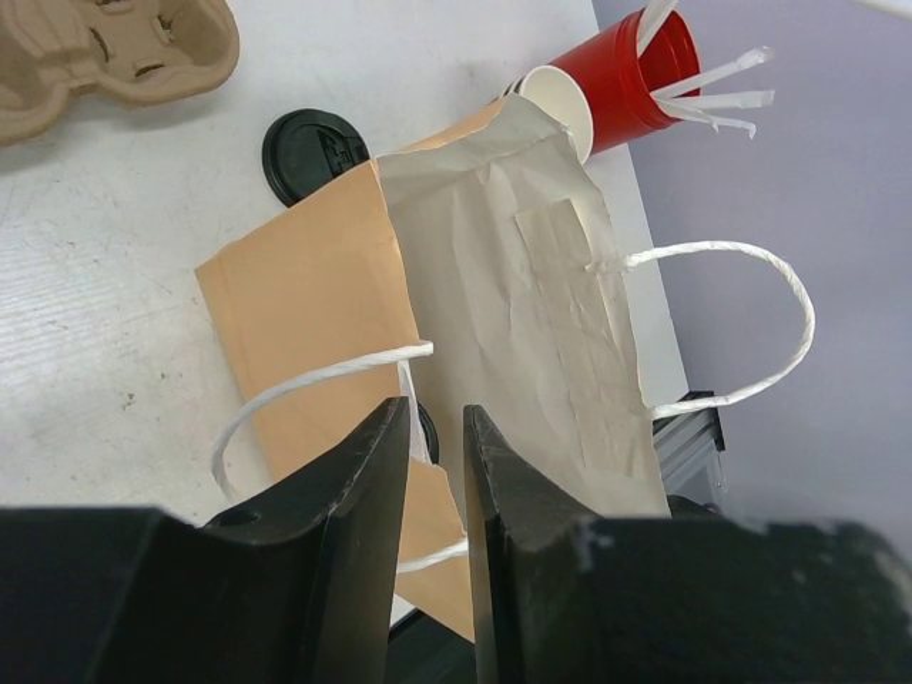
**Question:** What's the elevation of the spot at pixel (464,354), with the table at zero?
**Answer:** Roughly 14.0cm

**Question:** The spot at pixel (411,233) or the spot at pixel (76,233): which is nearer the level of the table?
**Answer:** The spot at pixel (76,233)

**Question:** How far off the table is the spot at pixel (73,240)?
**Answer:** Roughly 0.0cm

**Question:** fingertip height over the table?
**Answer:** Roughly 30.7cm

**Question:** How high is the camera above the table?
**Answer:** Roughly 43.0cm

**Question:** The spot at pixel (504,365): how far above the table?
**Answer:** Roughly 17.3cm

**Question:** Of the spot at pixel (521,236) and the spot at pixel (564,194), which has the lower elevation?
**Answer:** The spot at pixel (521,236)

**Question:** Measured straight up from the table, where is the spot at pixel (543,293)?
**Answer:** Roughly 21.8cm

